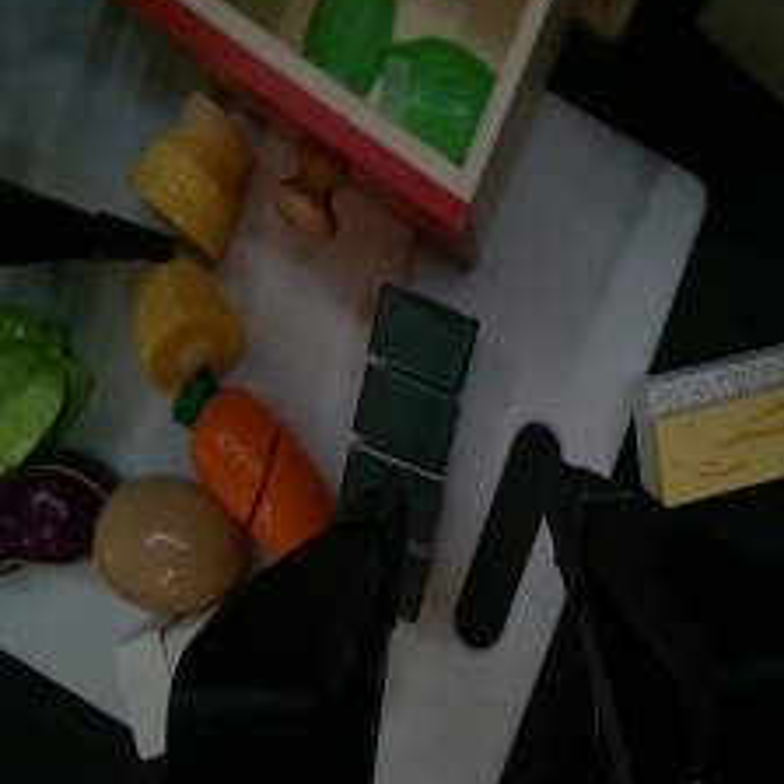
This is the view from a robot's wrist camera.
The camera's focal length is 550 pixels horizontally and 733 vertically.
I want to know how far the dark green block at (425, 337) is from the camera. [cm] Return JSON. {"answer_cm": 20.4}
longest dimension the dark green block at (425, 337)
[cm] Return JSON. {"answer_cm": 3.5}
